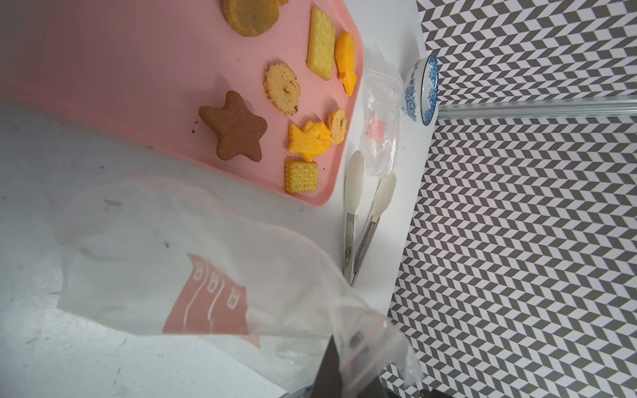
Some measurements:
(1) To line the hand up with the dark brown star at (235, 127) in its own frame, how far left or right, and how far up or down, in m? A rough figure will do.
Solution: left: 0.09 m, up: 0.06 m
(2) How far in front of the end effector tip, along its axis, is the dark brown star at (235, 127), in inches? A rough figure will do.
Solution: 5 in
